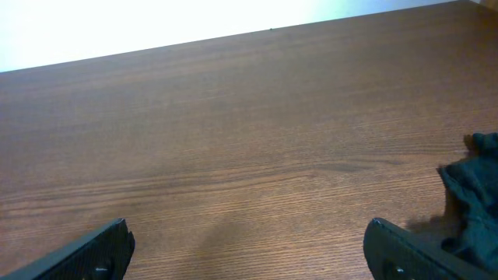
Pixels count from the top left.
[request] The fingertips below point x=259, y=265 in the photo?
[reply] Nope
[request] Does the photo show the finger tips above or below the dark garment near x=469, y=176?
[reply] Below
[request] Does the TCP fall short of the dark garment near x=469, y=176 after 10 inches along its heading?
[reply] Nope
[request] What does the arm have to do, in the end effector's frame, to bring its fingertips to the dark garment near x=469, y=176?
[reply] 21.7 centimetres right / 6.3 centimetres down / 13.7 centimetres forward
